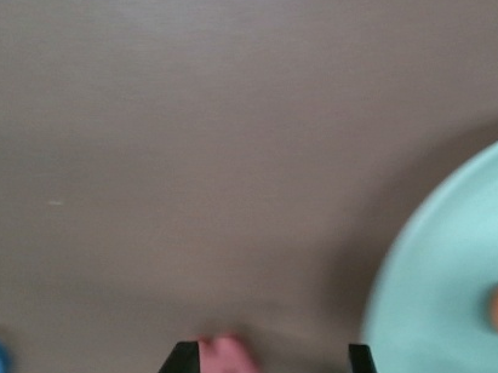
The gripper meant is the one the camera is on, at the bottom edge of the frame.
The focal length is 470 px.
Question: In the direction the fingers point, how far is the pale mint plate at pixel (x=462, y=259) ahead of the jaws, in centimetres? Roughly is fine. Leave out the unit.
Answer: 3

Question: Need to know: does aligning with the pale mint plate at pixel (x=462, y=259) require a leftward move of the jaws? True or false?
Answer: False.

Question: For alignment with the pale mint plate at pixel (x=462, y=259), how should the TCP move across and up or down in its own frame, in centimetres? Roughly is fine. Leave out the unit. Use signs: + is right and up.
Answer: [8, 3]

